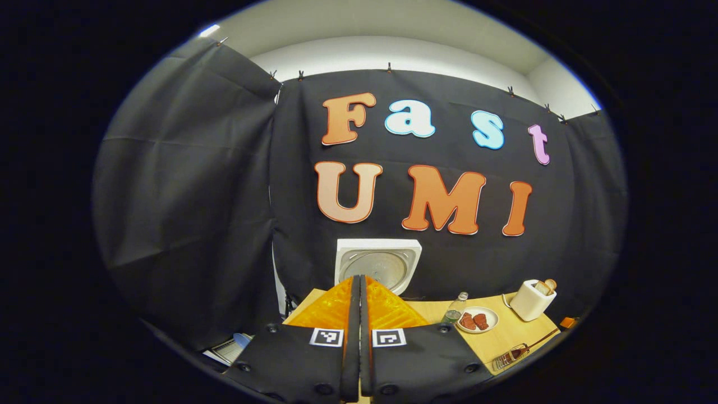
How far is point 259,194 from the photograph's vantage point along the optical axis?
857 mm

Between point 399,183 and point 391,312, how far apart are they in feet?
2.34

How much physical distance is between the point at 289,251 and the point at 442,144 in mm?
1025

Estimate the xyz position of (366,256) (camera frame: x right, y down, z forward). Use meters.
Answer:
(0.020, 0.150, 0.433)

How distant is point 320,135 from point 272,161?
0.32 metres

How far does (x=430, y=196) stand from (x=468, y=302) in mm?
619

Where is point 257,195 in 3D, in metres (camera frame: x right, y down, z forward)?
(-0.534, -0.052, 0.845)

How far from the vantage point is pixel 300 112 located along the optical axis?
873mm

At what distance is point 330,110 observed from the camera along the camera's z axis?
2.710 feet

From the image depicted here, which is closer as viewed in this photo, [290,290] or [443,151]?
[443,151]

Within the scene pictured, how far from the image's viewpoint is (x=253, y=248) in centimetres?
78.6

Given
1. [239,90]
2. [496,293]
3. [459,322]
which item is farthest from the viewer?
[496,293]

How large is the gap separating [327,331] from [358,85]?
107.1 centimetres

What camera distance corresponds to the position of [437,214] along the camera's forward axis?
726 mm

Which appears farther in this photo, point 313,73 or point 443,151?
point 313,73

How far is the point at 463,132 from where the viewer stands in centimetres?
67.6

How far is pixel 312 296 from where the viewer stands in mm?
733

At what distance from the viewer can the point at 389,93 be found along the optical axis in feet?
2.44

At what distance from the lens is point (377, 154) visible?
30.74 inches

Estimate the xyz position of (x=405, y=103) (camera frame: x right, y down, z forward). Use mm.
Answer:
(230, -558, 728)

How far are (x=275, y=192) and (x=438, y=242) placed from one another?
0.89 m

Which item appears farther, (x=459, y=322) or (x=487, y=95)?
(x=487, y=95)

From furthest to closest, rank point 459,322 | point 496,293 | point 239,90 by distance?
point 496,293
point 239,90
point 459,322
